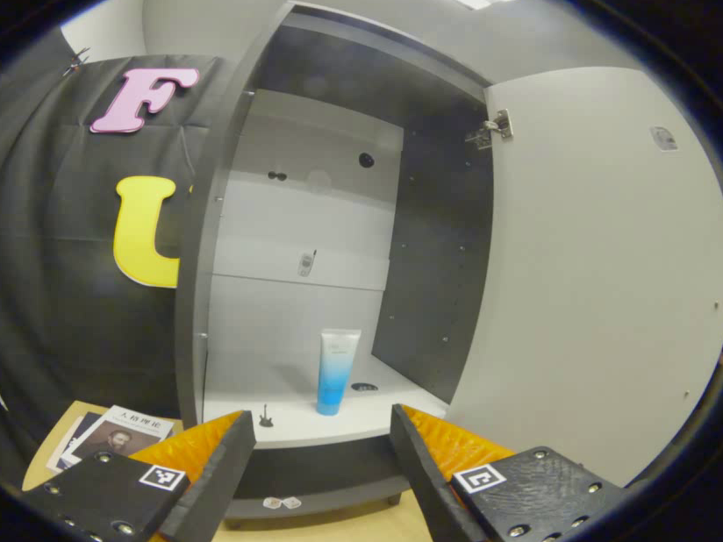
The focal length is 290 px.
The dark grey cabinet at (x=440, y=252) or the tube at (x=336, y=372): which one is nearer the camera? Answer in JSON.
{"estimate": "tube"}

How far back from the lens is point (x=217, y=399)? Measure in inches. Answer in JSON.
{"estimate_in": 12.8}

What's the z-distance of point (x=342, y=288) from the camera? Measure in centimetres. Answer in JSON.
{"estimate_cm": 63.1}

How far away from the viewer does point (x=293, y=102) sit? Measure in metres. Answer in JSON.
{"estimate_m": 0.536}

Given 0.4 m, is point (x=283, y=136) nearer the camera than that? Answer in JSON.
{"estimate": false}

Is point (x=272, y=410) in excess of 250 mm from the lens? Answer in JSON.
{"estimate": true}

